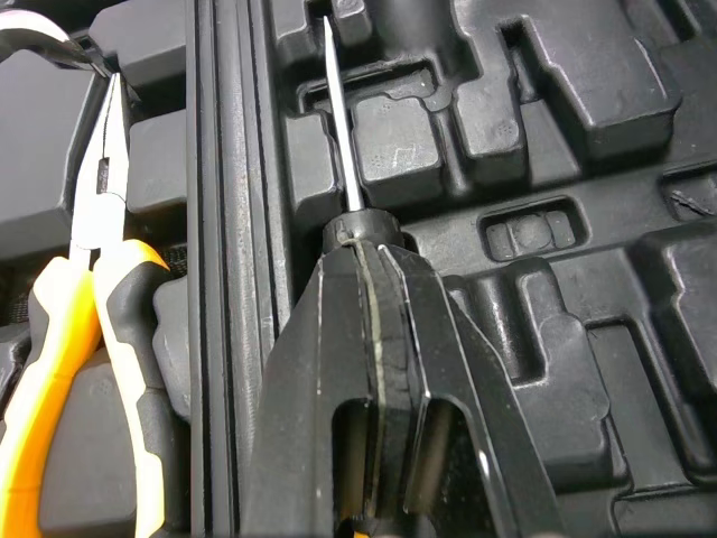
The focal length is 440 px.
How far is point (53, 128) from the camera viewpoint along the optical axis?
0.139m

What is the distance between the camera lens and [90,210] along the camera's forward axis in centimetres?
12.5

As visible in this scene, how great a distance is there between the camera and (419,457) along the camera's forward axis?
0.062m

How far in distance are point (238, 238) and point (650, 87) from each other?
0.107 meters

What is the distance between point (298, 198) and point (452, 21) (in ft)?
0.228

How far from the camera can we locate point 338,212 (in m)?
0.115

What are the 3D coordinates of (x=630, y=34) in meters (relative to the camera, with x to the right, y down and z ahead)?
(0.070, -0.060, 0.111)

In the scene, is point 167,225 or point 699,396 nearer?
point 699,396

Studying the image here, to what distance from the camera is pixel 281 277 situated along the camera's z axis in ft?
0.337

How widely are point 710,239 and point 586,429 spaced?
48 millimetres

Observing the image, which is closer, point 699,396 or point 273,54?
point 699,396

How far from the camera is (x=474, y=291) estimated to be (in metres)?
0.102

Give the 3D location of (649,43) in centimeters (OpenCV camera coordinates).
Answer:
(8.6, -6.7, 12.8)

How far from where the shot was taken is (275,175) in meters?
0.113

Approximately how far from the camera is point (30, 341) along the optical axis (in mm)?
122

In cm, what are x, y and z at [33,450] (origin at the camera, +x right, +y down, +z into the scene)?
(-8.2, 4.6, 10.8)

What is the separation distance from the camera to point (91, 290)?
117 millimetres

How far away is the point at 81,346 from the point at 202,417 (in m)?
0.047

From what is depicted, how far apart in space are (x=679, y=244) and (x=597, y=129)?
0.033 meters

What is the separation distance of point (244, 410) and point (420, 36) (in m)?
0.119
